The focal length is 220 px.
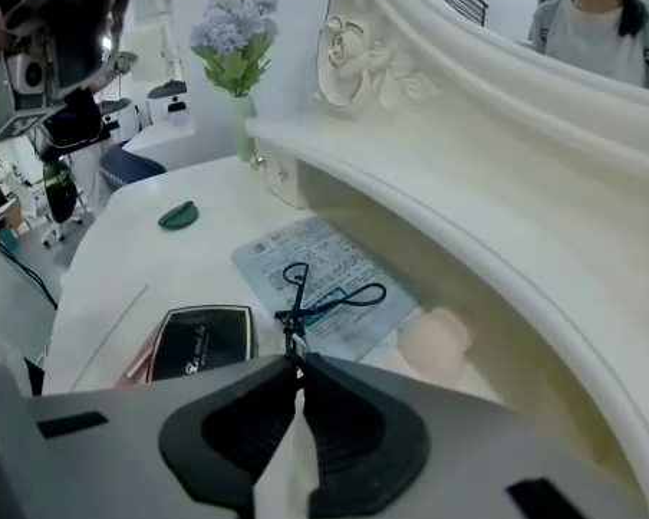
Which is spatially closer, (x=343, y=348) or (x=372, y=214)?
(x=343, y=348)

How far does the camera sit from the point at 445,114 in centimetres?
16.2

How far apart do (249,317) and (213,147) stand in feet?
2.896

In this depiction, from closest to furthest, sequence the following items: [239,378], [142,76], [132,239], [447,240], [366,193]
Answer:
[239,378] → [447,240] → [366,193] → [132,239] → [142,76]

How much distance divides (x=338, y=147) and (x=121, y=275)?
25.1cm

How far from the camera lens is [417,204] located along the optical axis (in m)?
0.108

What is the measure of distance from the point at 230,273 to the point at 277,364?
4.44 inches

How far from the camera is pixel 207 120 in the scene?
2.206 feet

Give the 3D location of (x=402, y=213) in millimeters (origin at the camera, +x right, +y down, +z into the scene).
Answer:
(43, -25, 115)

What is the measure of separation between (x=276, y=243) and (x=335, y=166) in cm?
9.7

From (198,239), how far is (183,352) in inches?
5.59

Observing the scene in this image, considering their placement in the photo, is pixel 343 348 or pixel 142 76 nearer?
pixel 343 348

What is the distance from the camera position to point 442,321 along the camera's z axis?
0.121 m

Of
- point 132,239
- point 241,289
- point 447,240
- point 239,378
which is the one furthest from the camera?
point 132,239

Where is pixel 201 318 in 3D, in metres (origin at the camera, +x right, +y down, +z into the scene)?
(-0.081, 0.040, 0.129)

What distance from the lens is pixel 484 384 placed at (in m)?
0.117

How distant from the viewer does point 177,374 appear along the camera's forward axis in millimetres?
101

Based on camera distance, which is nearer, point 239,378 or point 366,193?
point 239,378

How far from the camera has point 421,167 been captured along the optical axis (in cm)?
14.6

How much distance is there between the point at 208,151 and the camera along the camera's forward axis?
75.0 cm

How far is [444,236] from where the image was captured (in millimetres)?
97

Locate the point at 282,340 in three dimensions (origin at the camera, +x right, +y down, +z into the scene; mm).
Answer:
(-28, 55, 141)

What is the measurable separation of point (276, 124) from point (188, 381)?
30.6cm
